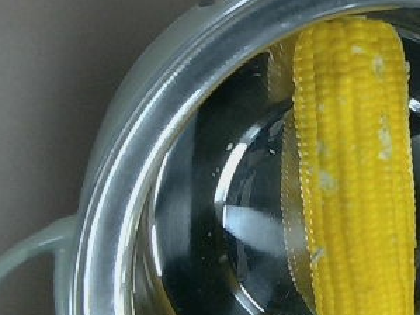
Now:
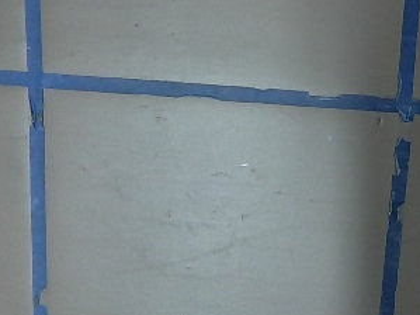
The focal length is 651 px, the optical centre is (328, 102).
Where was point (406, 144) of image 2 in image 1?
out of view
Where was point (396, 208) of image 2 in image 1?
out of view
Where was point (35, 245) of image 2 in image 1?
out of view
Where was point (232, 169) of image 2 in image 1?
out of view
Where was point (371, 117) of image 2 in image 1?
out of view
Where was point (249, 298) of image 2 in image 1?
out of view
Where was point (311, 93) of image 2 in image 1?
out of view
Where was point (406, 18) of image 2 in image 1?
out of view
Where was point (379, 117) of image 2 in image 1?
out of view
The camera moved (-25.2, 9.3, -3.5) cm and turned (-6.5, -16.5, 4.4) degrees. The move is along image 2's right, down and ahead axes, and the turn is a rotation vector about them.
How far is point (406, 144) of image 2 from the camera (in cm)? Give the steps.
Same point in image 1: out of view, so can't triangulate
Depth by eye ≈ 42.5 cm
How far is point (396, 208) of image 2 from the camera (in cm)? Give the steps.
Same point in image 1: out of view, so can't triangulate
Depth by eye ≈ 43.4 cm
